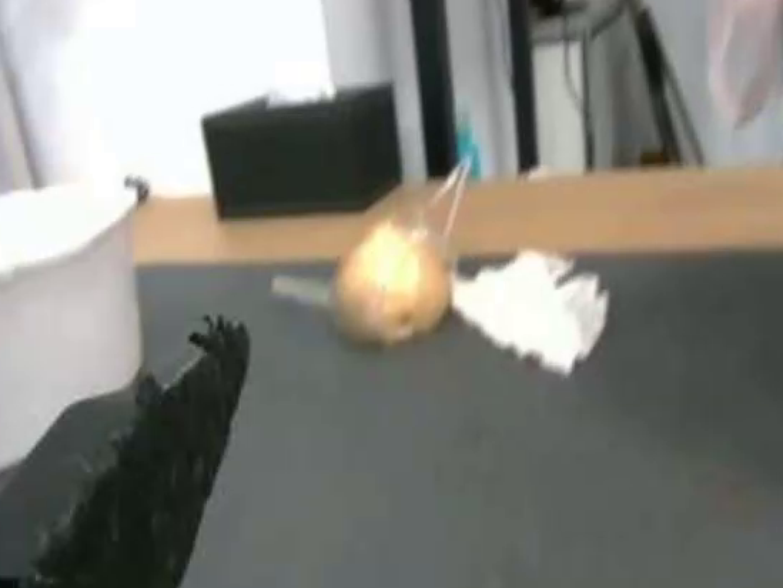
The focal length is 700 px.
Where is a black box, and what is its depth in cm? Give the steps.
Position in the image: (311, 156)
Edge pixels: (210, 167), (397, 143)
Size in pixels = sqrt((397 - 210)^2 + (167 - 143)^2) = 189 px
Actual size ≈ 22.2 cm
Depth = focal length * actual size / size in pixels = 700 * 22.2 / 189 = 82.2 cm
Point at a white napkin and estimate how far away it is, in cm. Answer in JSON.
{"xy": [535, 313], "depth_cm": 48.0}
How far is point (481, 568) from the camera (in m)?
0.31
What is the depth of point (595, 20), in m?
2.03
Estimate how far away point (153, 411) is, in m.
0.10
